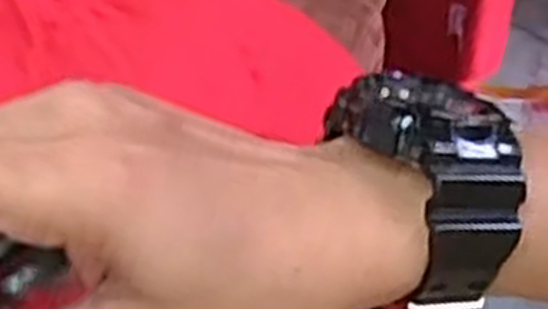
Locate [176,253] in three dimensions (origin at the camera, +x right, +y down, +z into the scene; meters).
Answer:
(-0.023, 0.023, 0.269)

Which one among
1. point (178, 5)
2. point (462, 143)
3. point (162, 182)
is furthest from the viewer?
point (178, 5)

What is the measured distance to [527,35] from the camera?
4.183 ft

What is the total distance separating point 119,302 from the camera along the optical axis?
0.278 metres

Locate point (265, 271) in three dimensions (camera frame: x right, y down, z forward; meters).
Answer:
(-0.002, 0.029, 0.280)

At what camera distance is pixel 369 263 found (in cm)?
29.0

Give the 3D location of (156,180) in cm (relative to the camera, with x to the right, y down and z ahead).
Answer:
(-2.7, 0.6, 26.6)

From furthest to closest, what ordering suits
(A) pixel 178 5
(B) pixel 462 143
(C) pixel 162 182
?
(A) pixel 178 5
(B) pixel 462 143
(C) pixel 162 182

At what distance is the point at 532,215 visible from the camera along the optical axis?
1.029ft

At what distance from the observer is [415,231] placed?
29.7 centimetres

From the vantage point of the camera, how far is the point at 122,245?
10.36 inches

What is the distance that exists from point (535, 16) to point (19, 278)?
3.548 ft

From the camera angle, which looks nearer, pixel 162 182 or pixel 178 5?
pixel 162 182

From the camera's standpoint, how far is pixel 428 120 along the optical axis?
0.987 ft

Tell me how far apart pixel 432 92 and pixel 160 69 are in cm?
16.6

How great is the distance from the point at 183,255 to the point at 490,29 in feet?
1.765

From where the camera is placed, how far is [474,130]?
0.303 m

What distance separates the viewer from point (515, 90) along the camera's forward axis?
123.0 cm

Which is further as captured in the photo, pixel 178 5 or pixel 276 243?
pixel 178 5

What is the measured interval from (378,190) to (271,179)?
3.1cm

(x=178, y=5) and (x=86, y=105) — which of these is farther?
(x=178, y=5)

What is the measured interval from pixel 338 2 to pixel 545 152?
21.9 cm
